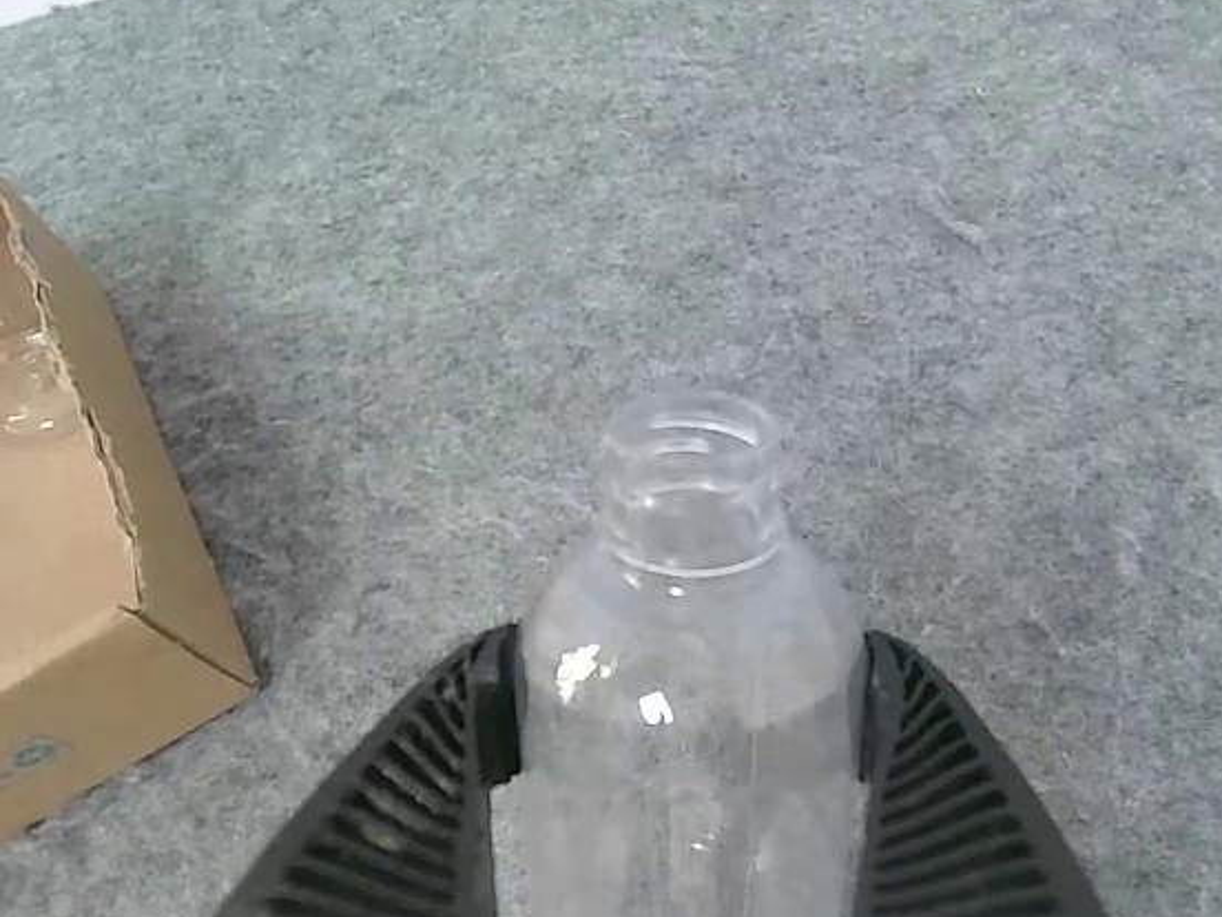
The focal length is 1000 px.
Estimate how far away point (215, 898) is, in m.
0.23
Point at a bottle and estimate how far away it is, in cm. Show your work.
Location: (691, 647)
Edges: (526, 711), (856, 716)
Span in pixels = √((856 - 526)² + (716 - 711)²) = 330 px
Real span ≈ 4.4 cm
Depth = focal length · real span / span in pixels = 1000 · 4.4 / 330 = 13.3 cm
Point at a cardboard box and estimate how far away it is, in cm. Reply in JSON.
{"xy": [120, 641], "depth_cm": 20.5}
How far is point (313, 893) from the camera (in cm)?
8.7
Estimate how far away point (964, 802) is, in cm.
10.1
